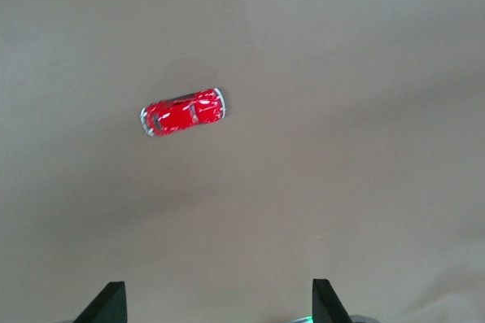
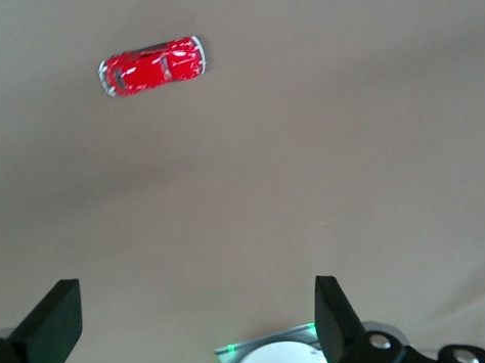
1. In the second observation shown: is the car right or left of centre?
Left
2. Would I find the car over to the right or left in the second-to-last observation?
Left
